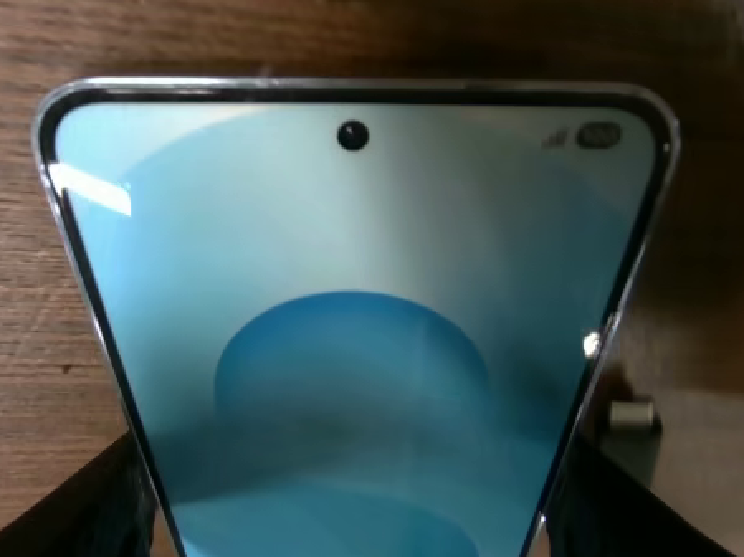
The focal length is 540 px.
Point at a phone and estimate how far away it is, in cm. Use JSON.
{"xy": [352, 243], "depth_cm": 6.3}
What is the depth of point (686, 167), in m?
0.078
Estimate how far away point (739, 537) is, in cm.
15.3
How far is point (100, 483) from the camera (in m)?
0.071
